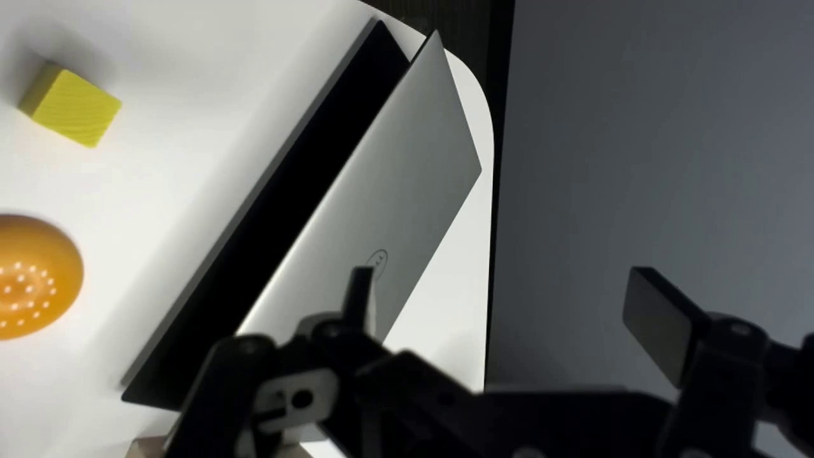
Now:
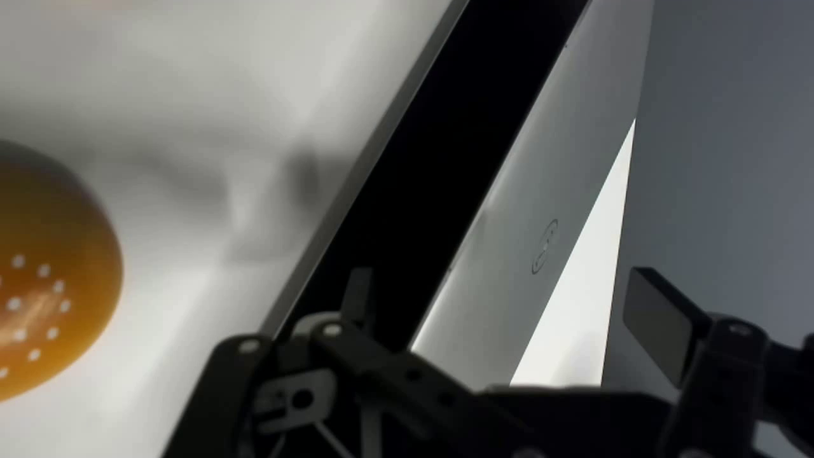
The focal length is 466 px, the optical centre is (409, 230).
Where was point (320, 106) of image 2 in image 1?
[205, 180]
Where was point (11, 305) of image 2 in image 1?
[26, 288]
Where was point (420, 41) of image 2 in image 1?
[278, 137]
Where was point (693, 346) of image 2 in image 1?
on the gripper
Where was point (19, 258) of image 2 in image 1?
[31, 267]
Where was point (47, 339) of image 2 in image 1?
[41, 304]
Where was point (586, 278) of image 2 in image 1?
[454, 288]
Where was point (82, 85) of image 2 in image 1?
[64, 182]
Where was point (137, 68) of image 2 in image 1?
[93, 171]
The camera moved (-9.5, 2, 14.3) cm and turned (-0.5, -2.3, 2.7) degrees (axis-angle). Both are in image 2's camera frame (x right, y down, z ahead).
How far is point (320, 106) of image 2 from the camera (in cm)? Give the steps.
Match in image 1: (205, 180)
Lens distortion: small
With the camera's turn undone = (205, 180) rotated by (0.5, 2.3, -2.7) degrees = (225, 186)
Parallax in x = 225 - 320 = -95 px
Pixels from centre = 225 - 409 = -184 px
Depth = (focal length × move right - pixels from centre × move ahead) / parallax = (466 × (-9.5) - (-184) × 14.3) / (-95) = (-4427 - (-2631.2)) / (-95) = -1795.8 / (-95) = 18.9 cm
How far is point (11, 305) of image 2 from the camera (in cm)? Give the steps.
Match in image 1: (26, 288)
Lens distortion: small
With the camera's turn undone = (26, 288) rotated by (0.5, 2.3, -2.7) degrees = (60, 299)
Parallax in x = 60 - 11 = 49 px
Pixels from centre = 60 - 409 = -349 px
Depth = (focal length × move right - pixels from centre × move ahead) / parallax = (466 × (-9.5) - (-349) × 14.3) / 49 = (-4427 - (-4990.7)) / 49 = 563.7 / 49 = 11.5 cm
